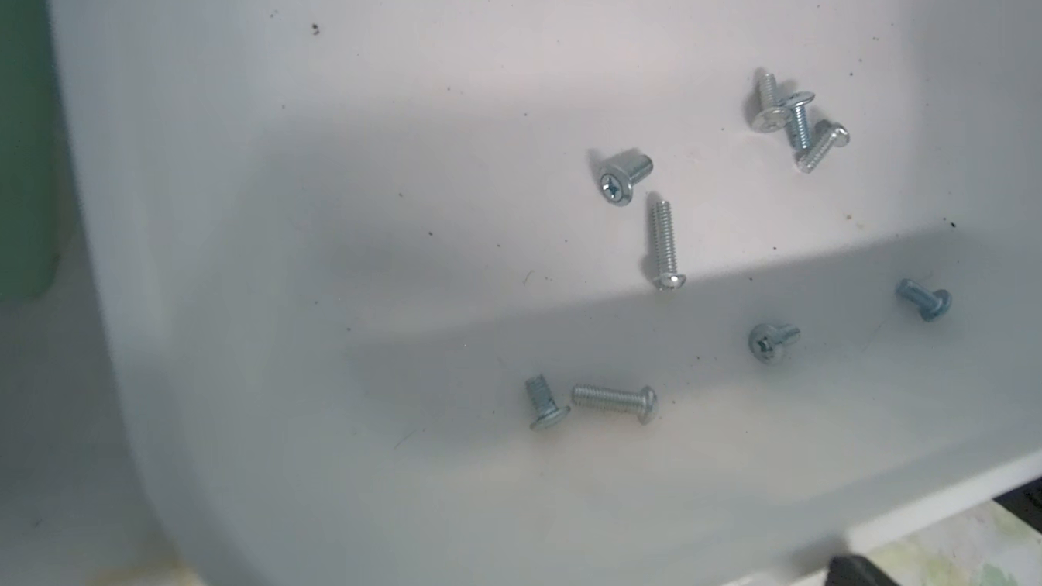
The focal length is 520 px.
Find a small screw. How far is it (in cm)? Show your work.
Position in the image: (601, 398)
Edge pixels: (574, 403), (656, 405)
Apparent size = √((656 − 574)² + (405 − 403)²) = 82 px
Actual size ≈ 2.3 cm
Distance from the camera = focal length × actual size ÷ apparent size = 520 × 2.3 ÷ 82 = 14.6 cm
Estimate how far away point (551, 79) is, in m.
0.140
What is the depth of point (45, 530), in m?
0.109
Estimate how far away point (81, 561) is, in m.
0.111
